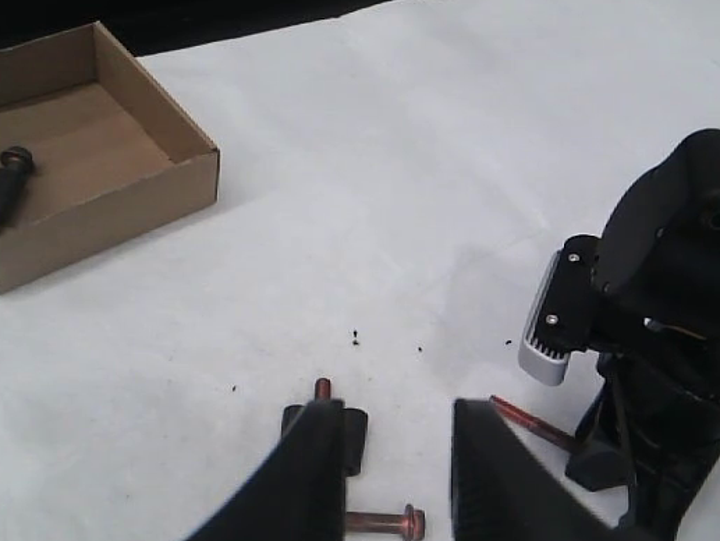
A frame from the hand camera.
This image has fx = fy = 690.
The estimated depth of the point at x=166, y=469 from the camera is 36 centimeters.
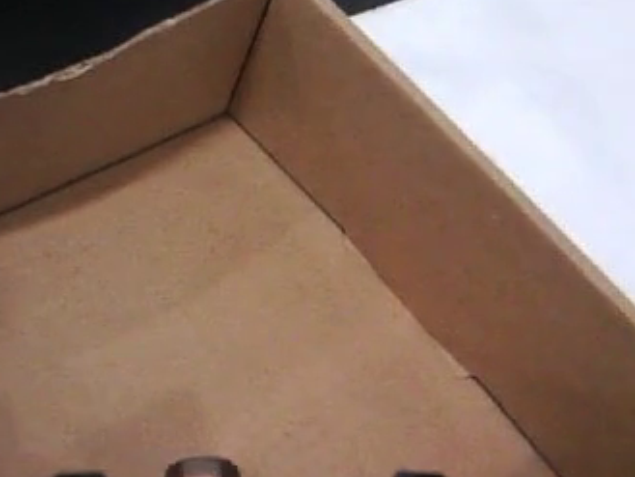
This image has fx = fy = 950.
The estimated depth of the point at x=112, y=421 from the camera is 20 centimeters.
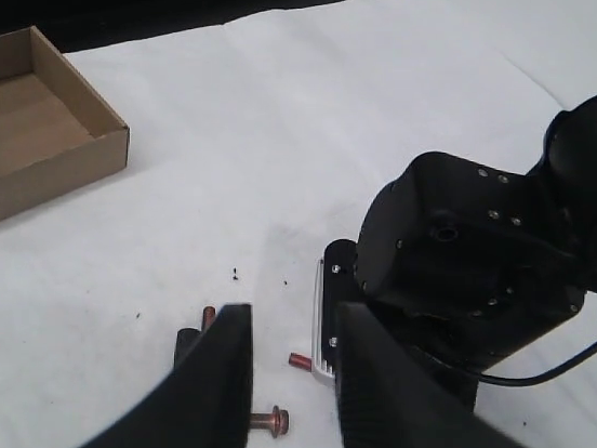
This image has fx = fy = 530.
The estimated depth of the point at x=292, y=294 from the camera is 44 centimeters.
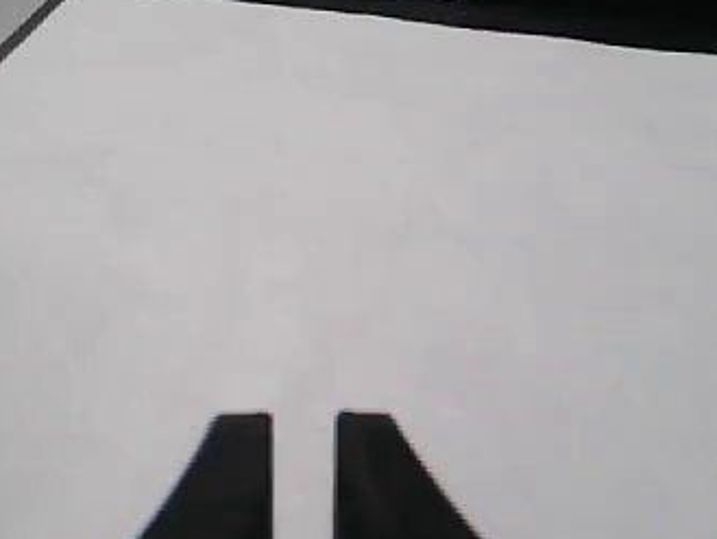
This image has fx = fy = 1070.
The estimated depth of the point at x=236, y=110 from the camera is 45 centimeters.
